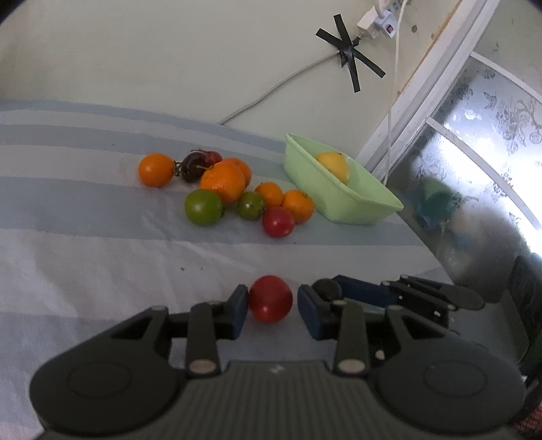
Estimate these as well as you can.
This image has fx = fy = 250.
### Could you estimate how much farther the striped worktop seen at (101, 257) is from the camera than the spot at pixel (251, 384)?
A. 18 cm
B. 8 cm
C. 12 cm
B

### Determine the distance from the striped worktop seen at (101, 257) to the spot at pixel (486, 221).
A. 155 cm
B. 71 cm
B

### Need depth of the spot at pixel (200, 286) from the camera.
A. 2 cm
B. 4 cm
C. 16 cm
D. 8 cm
C

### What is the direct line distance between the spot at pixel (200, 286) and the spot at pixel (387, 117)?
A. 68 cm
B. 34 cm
A

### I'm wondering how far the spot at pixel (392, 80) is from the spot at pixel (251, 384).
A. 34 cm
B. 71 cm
B

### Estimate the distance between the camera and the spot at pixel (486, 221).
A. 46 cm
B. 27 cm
A

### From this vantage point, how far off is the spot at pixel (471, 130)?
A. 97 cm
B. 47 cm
B

